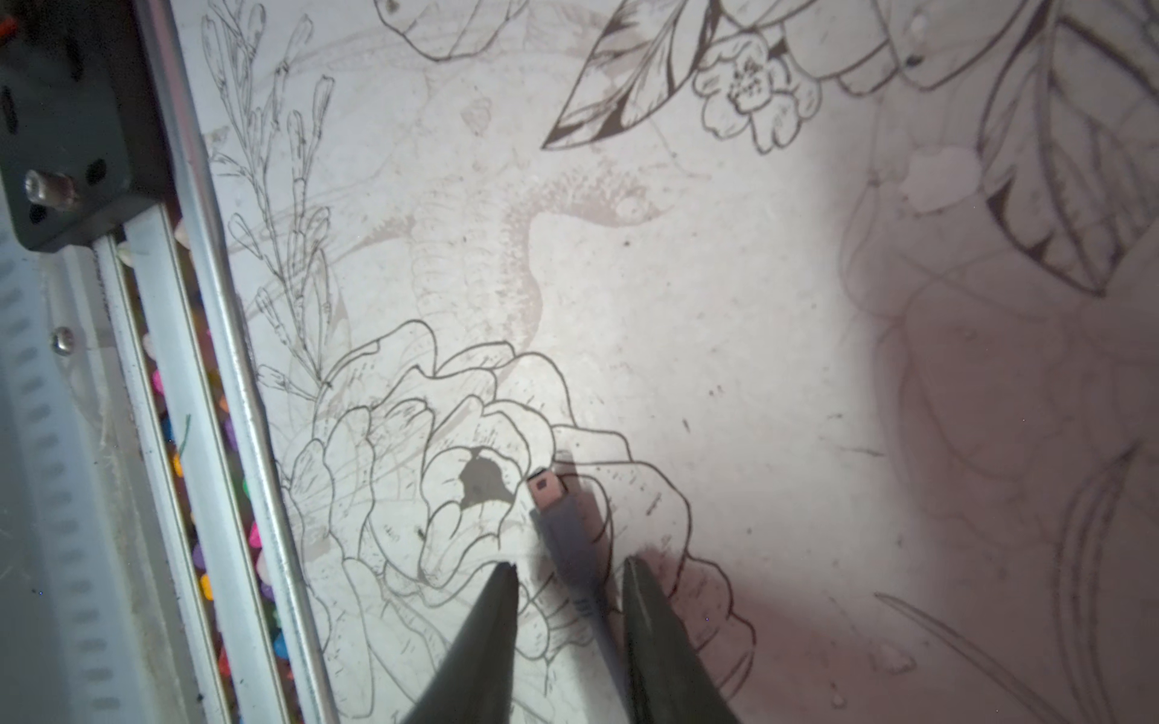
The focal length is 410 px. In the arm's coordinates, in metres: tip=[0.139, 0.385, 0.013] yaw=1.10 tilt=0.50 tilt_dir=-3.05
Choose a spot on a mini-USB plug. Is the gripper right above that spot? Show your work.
Mini-USB plug: pixel (554, 507)
Where the gripper would land: (575, 580)
Offset right in the image ≈ -0.005 m
Offset up in the image ≈ 0.016 m
Image right, in the arm's axes = (cos(yaw), sin(yaw)) = (cos(1.10), sin(1.10)) = (0.454, 0.891)
Image up, in the arm's axes = (-sin(yaw), cos(yaw)) = (-0.891, 0.454)
Move = offset right * image right + offset up * image up = -0.005 * (0.454, 0.891) + 0.016 * (-0.891, 0.454) = (-0.017, 0.003) m
New position = tip + move = (0.139, 0.385) + (-0.017, 0.003) = (0.122, 0.388) m
Distance to move = sqrt((-0.017)^2 + 0.003^2) = 0.017 m
Lined up (within 0.02 m)? 0.017 < 0.02, so yes
